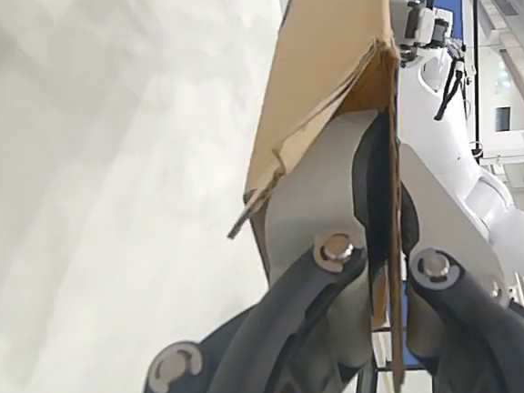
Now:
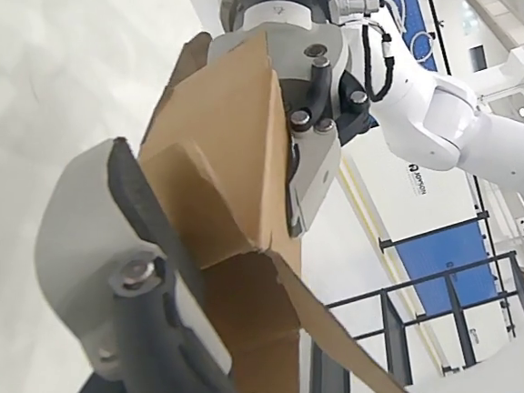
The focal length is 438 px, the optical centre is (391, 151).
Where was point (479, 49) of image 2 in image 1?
[506, 110]
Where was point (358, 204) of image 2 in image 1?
hidden
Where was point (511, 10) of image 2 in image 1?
out of view
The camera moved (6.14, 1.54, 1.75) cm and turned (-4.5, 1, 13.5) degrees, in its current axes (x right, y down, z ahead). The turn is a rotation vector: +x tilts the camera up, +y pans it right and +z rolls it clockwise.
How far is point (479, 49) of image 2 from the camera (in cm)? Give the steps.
In image 1: (506, 110)
Lens distortion: small
Without the rotation = (506, 110) rotated by (4.5, -1, -13.5) degrees = (482, 50)
Shift in x = 482 − 479 = 3 px, too small to triangulate
Estimated depth ≈ 652.1 cm
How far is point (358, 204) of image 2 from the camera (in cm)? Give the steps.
In image 1: hidden, so can't triangulate
Estimated depth ≈ 388.4 cm
